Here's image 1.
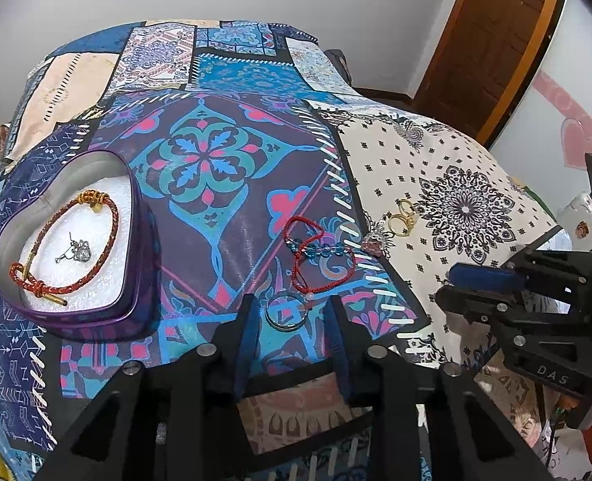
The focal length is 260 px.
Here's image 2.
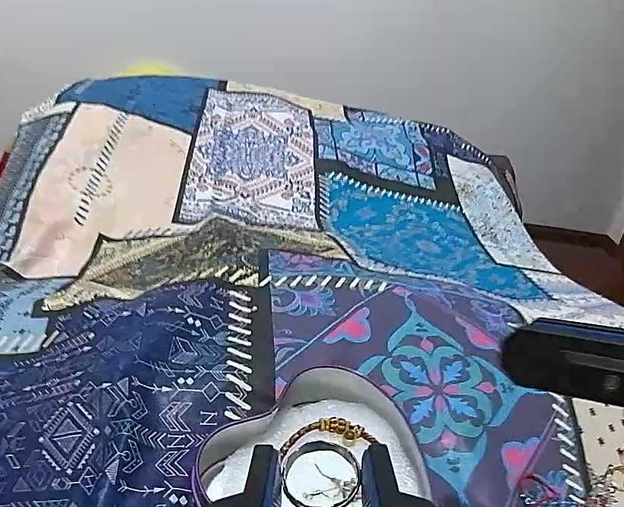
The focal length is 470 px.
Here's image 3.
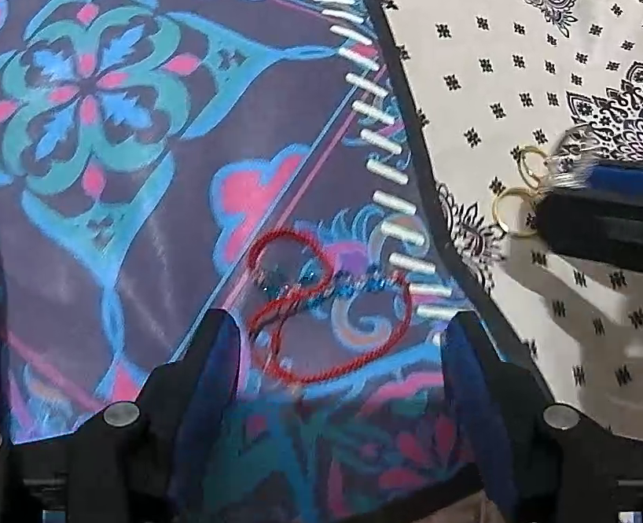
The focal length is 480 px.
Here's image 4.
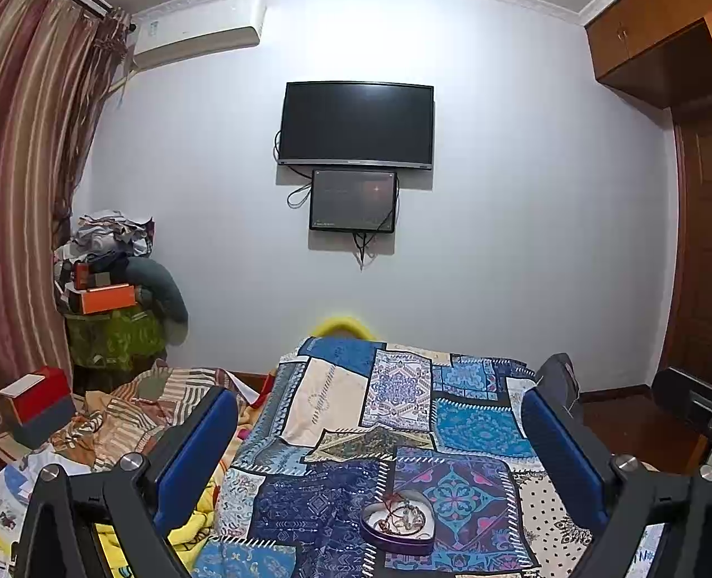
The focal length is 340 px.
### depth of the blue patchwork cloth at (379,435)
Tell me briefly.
Around 25.3 inches.

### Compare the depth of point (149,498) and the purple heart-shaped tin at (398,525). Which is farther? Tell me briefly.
I'd go with the purple heart-shaped tin at (398,525).

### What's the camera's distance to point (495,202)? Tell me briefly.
Estimated at 62.1 inches.

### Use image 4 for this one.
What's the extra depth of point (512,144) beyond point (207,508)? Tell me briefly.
42.3 inches more distance.

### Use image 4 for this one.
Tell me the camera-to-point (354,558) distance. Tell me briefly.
It's 12.7 inches away.

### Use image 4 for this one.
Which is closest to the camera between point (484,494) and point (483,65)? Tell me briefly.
The closer one is point (484,494).

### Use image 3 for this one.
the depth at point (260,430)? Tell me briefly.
About 4.5 inches.

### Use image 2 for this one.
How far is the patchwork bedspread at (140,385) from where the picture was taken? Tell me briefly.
Maybe 8.4 inches.

